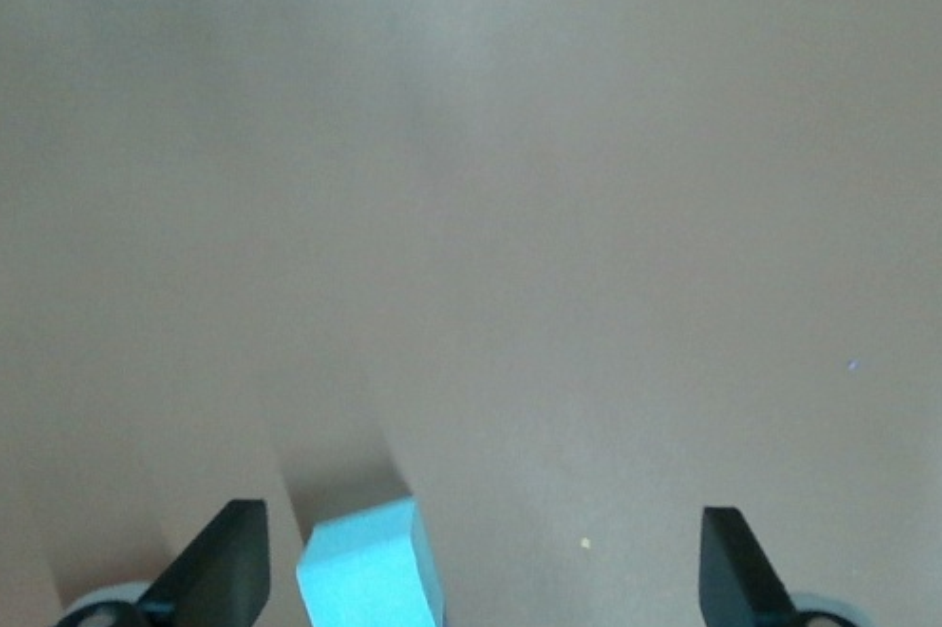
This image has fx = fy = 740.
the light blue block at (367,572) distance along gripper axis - 0.183 meters.
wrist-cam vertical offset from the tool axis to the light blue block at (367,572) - Down: 0.103 meters.
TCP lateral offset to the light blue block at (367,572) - Left: 0.070 meters.
